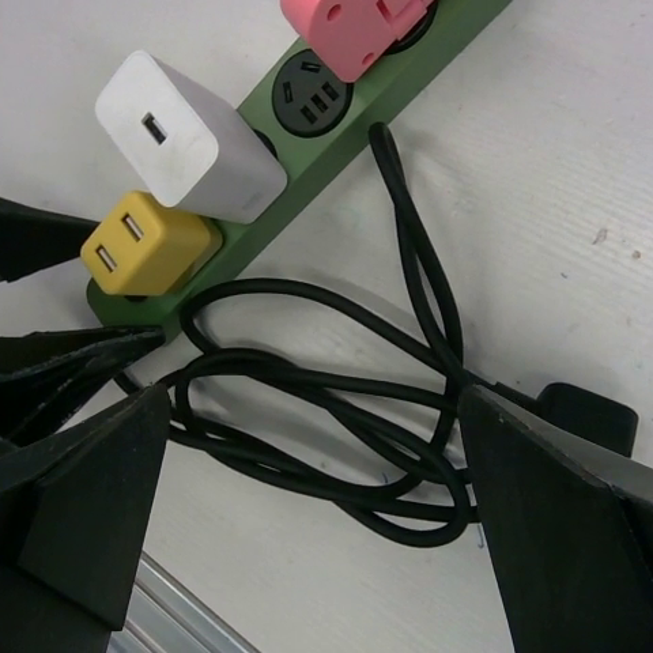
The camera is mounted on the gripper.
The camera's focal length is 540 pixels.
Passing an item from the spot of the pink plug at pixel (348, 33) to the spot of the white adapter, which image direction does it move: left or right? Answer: left
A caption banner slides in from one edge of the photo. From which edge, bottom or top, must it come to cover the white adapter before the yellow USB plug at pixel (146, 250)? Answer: top
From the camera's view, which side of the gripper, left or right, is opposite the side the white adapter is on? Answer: right
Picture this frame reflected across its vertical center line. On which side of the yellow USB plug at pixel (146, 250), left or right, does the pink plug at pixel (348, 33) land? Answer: left
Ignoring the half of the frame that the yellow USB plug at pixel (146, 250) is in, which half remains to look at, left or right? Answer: right
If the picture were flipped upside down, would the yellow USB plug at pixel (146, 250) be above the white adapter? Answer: yes
